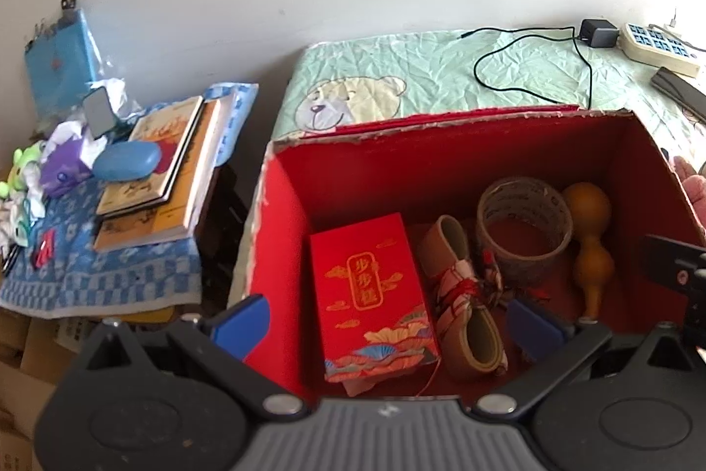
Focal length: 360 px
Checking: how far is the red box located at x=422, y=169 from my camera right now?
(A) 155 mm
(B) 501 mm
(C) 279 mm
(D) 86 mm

C

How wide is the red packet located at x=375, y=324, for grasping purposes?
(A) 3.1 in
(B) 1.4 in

A

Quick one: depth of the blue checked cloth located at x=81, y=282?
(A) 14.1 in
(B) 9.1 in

A

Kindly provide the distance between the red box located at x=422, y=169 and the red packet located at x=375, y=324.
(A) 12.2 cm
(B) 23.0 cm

A

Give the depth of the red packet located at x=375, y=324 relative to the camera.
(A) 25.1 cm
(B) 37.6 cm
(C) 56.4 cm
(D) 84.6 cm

A

